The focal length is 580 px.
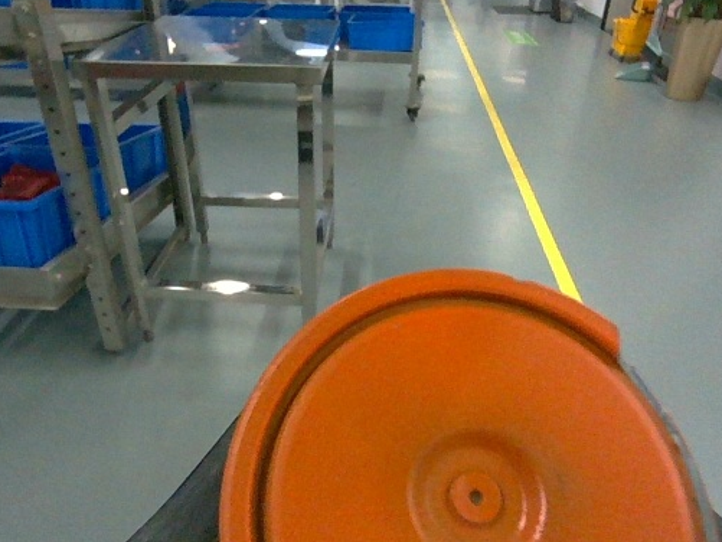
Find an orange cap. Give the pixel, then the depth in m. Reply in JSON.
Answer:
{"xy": [463, 451], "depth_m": 0.073}

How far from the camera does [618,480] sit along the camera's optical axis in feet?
0.227

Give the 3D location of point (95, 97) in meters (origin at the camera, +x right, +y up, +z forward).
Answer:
(-0.586, 0.385, 1.258)

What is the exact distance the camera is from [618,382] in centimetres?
6.9

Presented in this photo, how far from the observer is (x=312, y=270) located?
4.911 ft

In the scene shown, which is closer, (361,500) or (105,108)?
(361,500)

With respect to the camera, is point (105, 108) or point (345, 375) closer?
point (345, 375)

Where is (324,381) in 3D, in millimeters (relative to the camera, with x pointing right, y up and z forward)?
(-4, -13, 70)

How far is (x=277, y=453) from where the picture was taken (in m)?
0.070

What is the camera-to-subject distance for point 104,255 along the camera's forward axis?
144.4 cm

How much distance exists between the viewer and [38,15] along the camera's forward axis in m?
1.107

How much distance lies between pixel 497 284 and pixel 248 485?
0.038 meters

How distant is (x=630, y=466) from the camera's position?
0.227 ft

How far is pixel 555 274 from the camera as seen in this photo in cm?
206.3

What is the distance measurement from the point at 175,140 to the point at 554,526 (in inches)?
78.27

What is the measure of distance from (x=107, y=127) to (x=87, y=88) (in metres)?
0.095

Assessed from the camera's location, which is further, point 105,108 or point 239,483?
point 105,108
